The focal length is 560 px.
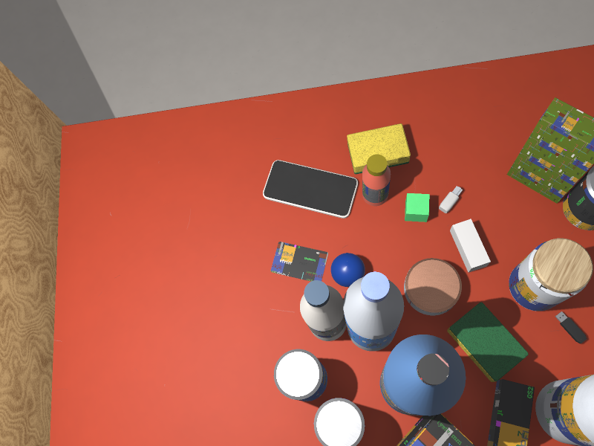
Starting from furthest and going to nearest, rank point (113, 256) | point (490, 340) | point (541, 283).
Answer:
1. point (113, 256)
2. point (490, 340)
3. point (541, 283)

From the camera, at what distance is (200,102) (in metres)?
1.780

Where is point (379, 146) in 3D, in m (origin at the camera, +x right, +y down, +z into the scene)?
(0.138, -0.129, 0.941)

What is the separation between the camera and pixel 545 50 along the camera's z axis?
5.582 ft

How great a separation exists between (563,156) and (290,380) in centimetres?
49.2

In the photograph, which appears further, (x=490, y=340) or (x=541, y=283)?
(x=490, y=340)

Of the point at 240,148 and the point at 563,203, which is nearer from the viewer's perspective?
the point at 563,203

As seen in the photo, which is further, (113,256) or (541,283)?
(113,256)

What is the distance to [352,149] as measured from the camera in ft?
3.100

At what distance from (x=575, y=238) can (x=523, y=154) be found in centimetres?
16.3

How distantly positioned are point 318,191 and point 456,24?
1097 millimetres

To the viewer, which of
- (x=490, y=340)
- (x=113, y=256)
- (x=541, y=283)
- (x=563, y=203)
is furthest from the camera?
(x=113, y=256)

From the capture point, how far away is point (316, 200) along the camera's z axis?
949 mm

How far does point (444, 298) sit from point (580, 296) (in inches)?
8.34

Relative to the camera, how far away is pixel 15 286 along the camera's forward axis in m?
0.845

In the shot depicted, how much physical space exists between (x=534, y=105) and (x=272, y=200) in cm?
47.9

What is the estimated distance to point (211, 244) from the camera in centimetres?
95.4

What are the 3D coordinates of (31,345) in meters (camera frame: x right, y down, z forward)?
(-0.409, 0.188, 0.865)

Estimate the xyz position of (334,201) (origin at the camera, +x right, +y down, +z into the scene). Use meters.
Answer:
(0.063, -0.036, 0.944)

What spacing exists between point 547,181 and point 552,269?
0.615 feet

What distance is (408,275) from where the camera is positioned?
865 mm

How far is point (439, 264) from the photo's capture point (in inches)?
34.02

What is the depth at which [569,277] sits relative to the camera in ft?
2.417
